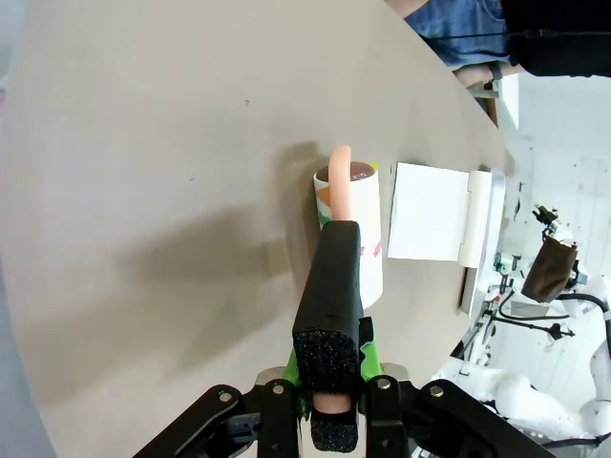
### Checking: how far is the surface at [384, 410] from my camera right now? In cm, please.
8.8 cm

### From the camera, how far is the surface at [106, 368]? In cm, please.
14.6 cm

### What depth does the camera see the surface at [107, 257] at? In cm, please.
14.2 cm

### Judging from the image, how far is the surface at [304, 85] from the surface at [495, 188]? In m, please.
0.847 m

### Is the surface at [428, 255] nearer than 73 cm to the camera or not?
yes

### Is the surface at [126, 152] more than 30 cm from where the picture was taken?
no

